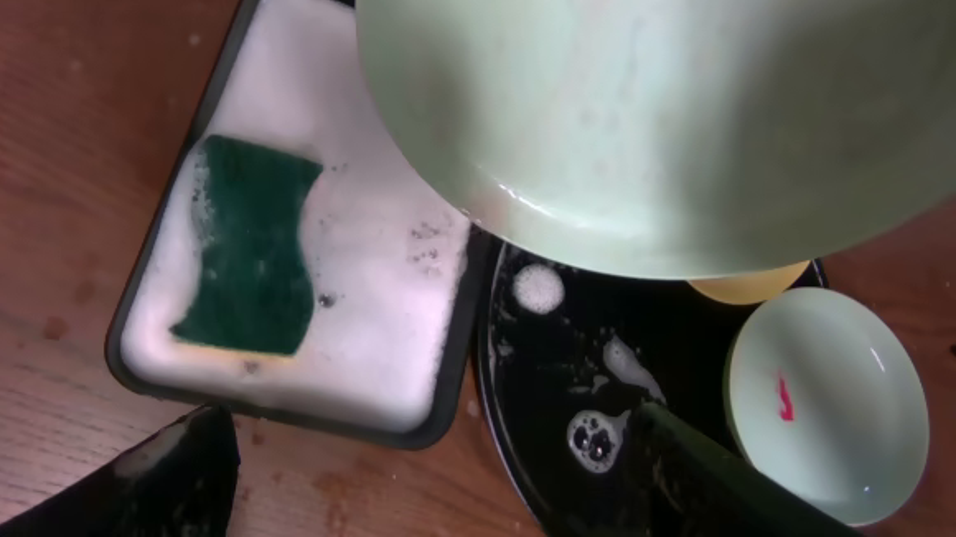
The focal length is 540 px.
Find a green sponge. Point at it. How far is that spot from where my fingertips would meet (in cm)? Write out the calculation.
Where the fingertips would meet: at (426, 430), depth ≈ 9.5 cm
Green sponge: at (246, 241), depth ≈ 29.5 cm
Ahead = object depth - fingertip depth = 29.5 - 9.5 = 20.0 cm
Right of the fingertips ≈ -10.2 cm
Down from the fingertips ≈ -3.4 cm
Distance = √(ahead² + right² + down²) = √(20.0² + (-10.2)² + (-3.4)²) = 22.7 cm
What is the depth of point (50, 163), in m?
0.293
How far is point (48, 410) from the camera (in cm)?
27.5
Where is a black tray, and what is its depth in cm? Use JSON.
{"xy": [562, 374], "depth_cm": 38.2}
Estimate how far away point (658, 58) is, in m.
0.170
